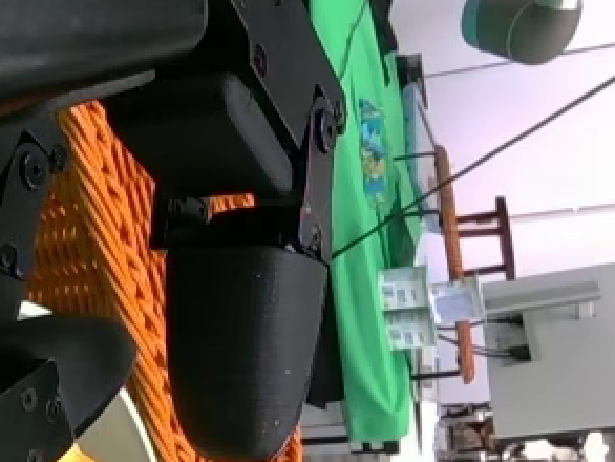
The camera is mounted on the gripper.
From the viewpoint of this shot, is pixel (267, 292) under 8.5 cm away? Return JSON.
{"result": false}
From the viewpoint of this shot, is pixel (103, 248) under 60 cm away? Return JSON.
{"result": true}
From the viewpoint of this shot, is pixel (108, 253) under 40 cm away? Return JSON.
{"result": true}
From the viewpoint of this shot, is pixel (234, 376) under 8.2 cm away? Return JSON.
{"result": false}
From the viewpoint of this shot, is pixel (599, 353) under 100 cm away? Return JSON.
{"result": false}
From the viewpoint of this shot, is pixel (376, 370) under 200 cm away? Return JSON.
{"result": true}
